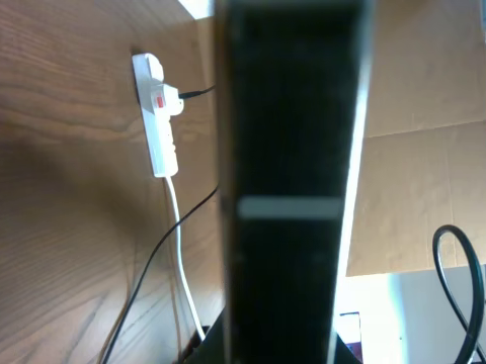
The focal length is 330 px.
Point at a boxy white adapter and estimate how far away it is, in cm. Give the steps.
Position in the image: (161, 102)
Edges: (152, 55), (175, 173)
Span in the image = sqrt((175 - 152)**2 + (173 - 55)**2) = 120 px
Physical span ~ 20.4 cm
Depth = focal length * physical span / span in the image = 330 * 20.4 / 120 = 56.1 cm
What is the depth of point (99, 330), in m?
0.372
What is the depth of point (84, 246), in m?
0.366
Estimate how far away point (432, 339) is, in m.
2.976
